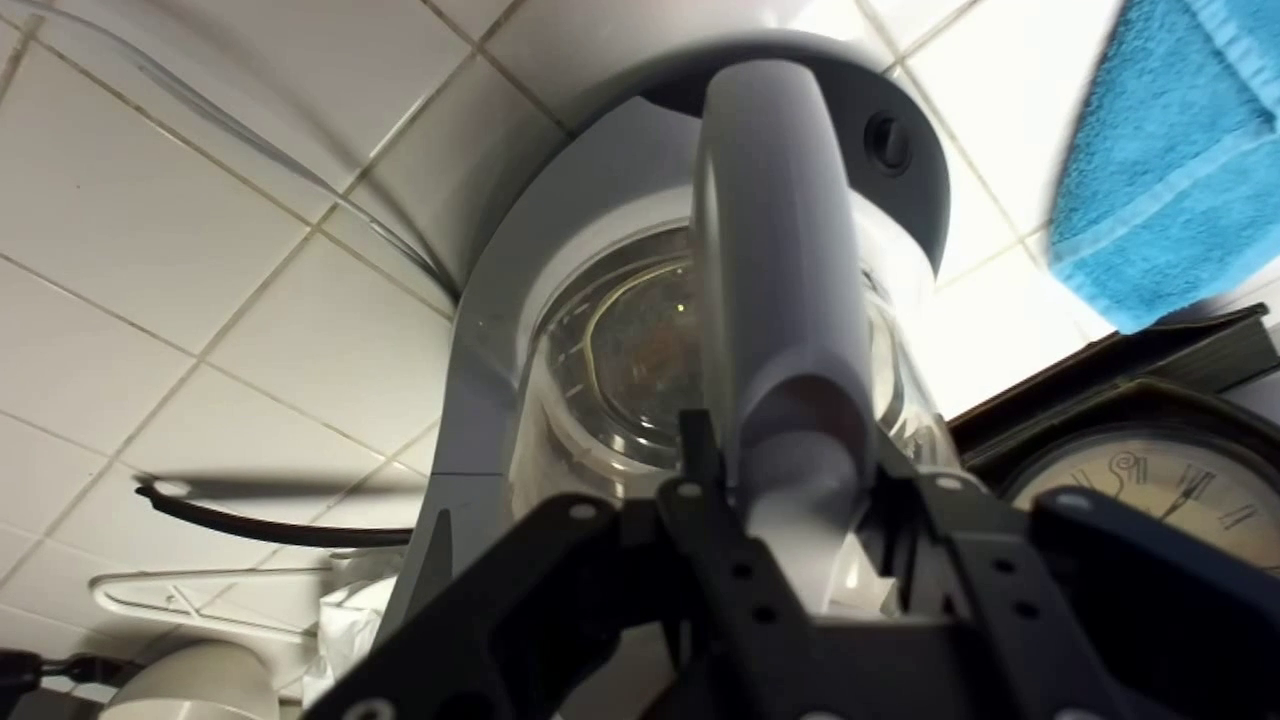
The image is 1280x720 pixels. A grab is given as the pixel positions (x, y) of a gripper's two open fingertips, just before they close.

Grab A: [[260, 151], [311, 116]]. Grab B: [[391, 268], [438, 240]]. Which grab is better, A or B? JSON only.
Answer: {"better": "A", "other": "misses"}

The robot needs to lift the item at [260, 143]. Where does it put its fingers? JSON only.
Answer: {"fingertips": [[307, 193], [357, 160]]}

